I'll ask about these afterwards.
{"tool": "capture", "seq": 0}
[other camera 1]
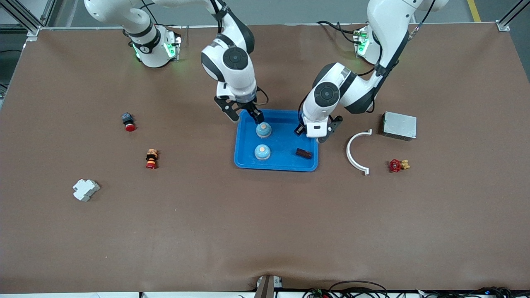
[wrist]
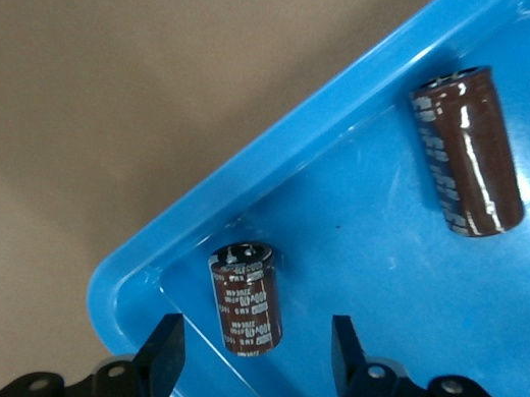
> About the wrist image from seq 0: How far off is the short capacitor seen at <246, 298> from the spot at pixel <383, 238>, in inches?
2.8 in
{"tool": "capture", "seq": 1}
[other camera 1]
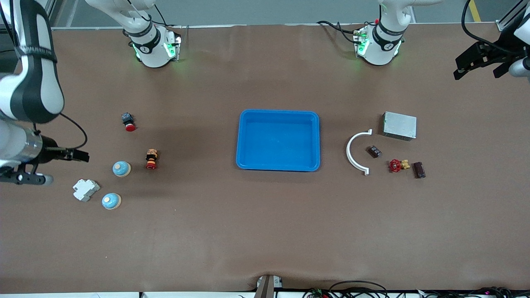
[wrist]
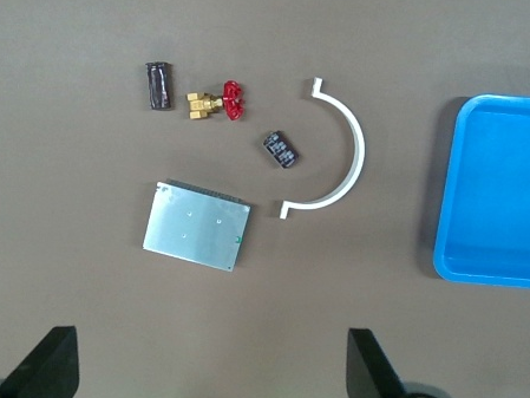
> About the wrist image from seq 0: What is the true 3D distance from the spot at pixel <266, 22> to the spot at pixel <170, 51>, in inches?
1.8 in
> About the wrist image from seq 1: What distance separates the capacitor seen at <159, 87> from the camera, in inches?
23.8 in
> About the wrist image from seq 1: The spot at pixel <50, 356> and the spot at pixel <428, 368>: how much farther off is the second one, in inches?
23.8 in
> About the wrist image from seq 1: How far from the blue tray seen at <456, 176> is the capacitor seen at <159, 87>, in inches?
16.6 in
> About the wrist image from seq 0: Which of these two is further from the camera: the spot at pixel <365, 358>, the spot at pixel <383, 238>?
The spot at pixel <383, 238>
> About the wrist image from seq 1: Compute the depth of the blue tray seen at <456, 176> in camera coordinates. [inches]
25.0 in
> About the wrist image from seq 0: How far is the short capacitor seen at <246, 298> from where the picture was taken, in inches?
6.8 in
